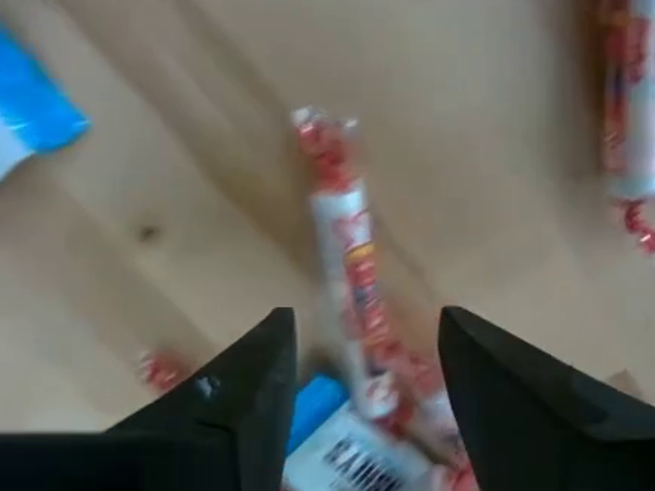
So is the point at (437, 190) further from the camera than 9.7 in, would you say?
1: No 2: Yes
1: No
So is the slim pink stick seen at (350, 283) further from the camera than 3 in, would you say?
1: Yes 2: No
1: Yes
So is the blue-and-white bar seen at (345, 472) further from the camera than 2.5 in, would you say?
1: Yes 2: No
1: Yes
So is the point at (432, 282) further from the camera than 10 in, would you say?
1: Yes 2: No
2: No
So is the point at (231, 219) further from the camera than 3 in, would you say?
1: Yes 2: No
1: Yes
